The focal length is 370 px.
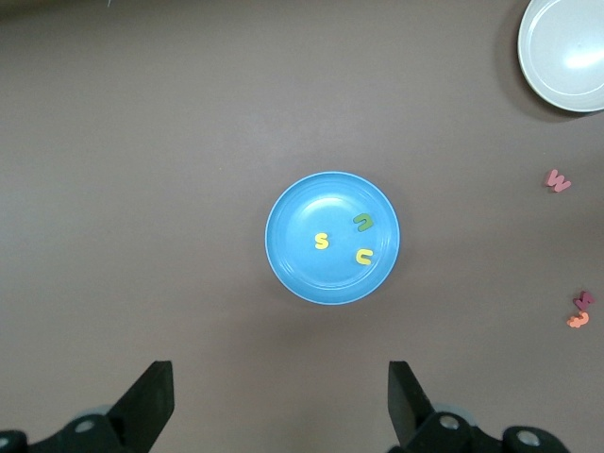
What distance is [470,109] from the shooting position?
53.8 centimetres

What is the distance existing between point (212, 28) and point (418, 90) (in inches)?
12.37

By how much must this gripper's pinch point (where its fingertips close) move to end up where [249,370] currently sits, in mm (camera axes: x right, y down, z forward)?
(-78, 161, 419)

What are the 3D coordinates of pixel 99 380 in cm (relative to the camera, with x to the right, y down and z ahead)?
(-33.3, 24.4, 58.8)

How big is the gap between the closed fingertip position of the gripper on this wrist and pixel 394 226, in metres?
0.401

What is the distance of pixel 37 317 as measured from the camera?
57.9cm

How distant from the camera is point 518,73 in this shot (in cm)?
53.1

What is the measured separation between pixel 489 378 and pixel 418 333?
13.9 centimetres

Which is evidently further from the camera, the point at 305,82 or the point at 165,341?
the point at 165,341

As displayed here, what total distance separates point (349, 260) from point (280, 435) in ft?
1.024

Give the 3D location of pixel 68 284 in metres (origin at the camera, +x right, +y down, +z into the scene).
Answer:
(-0.373, 0.085, 0.572)

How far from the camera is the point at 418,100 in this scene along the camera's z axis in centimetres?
53.7

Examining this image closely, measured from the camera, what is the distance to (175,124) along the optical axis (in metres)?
0.544

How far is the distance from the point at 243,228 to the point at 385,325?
10.55 inches

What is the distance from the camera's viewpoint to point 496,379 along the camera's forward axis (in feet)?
1.904

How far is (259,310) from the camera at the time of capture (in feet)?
1.879

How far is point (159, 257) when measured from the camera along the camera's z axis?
0.566m

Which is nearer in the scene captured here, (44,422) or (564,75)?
(564,75)

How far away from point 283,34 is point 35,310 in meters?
0.575

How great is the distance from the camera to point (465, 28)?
1.724ft

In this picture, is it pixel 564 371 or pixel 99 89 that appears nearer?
pixel 99 89

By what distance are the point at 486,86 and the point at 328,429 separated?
0.586m

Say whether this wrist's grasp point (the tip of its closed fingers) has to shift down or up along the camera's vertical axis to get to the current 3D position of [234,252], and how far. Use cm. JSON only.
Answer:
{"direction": "up", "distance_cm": 2.9}

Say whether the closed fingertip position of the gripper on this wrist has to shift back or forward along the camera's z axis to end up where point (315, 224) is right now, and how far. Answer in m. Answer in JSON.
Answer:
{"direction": "forward", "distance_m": 0.387}

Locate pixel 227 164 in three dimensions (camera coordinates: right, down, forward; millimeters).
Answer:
(-116, -99, 550)
